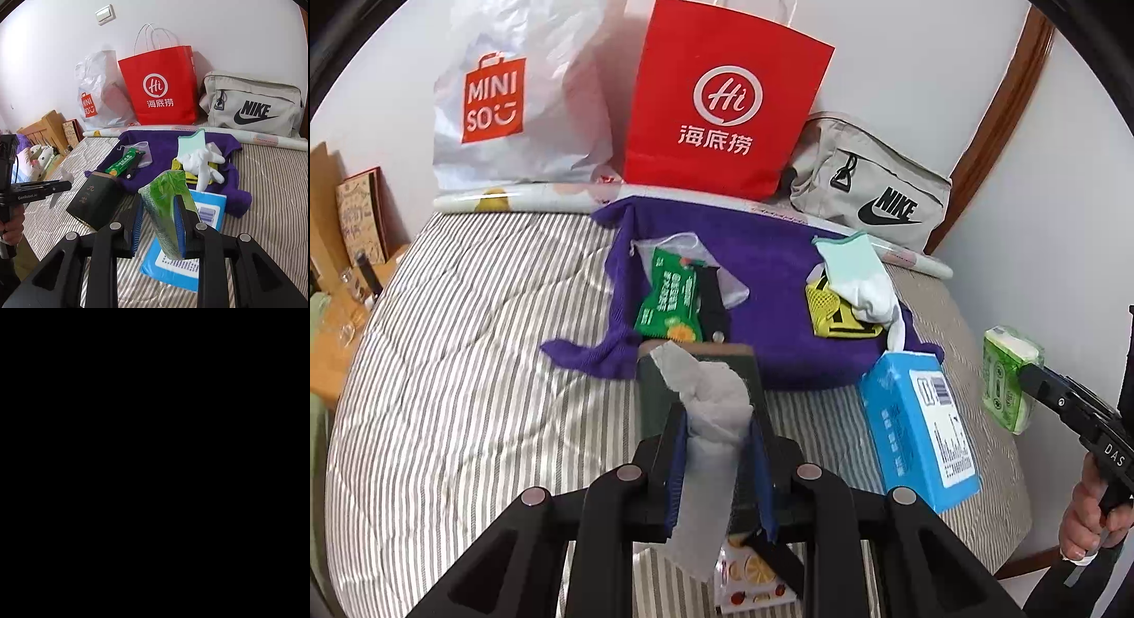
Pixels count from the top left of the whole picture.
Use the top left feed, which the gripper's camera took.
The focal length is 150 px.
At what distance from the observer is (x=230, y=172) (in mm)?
271

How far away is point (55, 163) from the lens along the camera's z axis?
38.53 inches

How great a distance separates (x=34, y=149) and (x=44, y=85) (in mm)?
661

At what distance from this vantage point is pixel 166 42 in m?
0.419

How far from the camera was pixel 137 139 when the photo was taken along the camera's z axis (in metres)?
0.482

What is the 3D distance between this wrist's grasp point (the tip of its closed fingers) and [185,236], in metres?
0.061

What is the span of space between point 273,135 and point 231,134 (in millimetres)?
138

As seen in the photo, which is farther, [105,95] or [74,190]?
[105,95]

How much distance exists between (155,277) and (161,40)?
0.650 meters

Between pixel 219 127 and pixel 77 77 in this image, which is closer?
pixel 219 127

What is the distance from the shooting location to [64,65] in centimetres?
61.5

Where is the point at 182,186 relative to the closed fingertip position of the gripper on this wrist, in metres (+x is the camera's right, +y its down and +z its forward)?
(0.023, -0.012, 0.010)

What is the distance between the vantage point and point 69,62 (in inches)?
23.35

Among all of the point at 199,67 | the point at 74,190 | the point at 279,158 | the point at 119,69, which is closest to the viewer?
the point at 279,158

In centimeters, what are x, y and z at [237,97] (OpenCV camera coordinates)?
(23.7, -16.6, 34.7)

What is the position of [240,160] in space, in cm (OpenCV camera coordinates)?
(22.6, 1.4, 33.1)

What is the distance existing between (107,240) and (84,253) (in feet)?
0.059

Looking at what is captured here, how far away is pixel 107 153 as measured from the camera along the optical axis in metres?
0.496

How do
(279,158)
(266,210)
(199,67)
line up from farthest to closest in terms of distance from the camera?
(199,67) > (279,158) > (266,210)

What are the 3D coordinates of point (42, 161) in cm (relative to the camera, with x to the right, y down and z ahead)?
(-100.6, 5.0, 103.0)

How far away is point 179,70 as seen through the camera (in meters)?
0.382

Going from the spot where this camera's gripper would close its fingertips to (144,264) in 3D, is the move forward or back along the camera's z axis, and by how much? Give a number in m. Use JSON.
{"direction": "forward", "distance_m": 0.032}

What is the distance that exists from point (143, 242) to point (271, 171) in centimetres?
34.0

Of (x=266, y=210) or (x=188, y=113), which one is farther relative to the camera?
(x=188, y=113)

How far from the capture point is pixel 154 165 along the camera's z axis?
0.385 meters

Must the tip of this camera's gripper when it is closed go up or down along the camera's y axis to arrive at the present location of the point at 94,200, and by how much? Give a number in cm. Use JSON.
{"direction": "down", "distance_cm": 4.8}

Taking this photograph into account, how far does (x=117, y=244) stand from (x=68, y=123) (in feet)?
3.423
